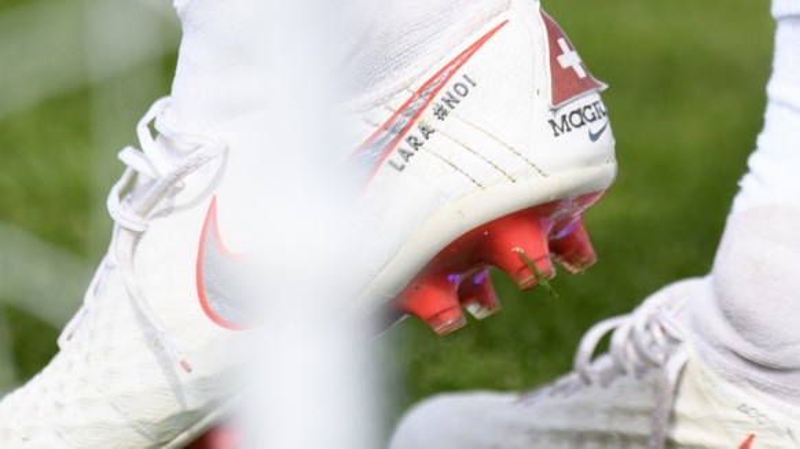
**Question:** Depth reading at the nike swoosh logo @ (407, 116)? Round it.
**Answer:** 88 centimeters

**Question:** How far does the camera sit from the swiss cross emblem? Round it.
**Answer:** 89 centimeters

